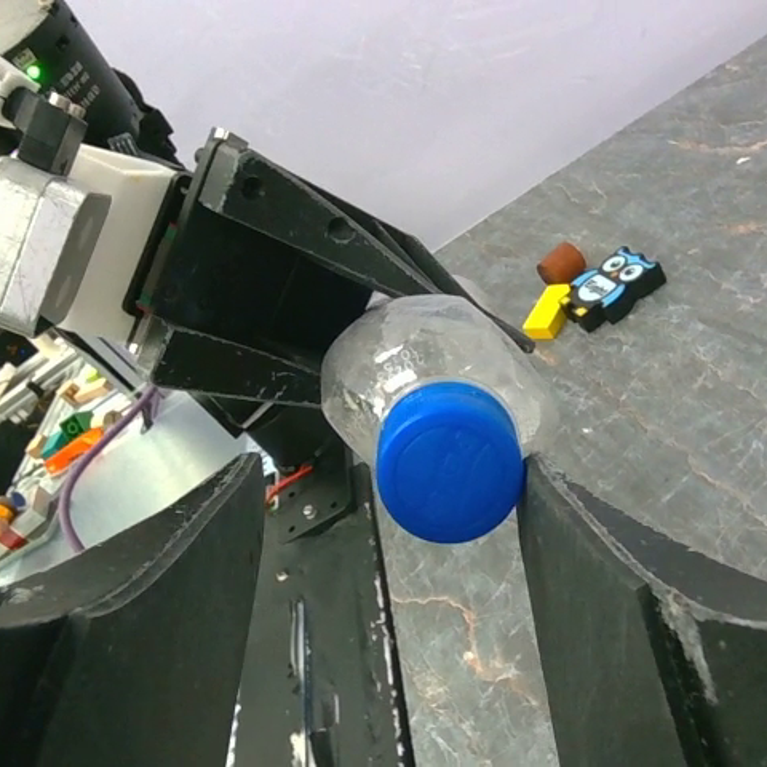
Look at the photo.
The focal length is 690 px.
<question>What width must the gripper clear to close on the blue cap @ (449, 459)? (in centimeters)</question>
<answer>2.9cm.</answer>
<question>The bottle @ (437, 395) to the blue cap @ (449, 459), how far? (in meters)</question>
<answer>0.014m.</answer>
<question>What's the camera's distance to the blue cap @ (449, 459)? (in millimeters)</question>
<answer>137mm.</answer>
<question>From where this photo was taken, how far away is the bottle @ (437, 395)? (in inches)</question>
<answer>5.6in.</answer>
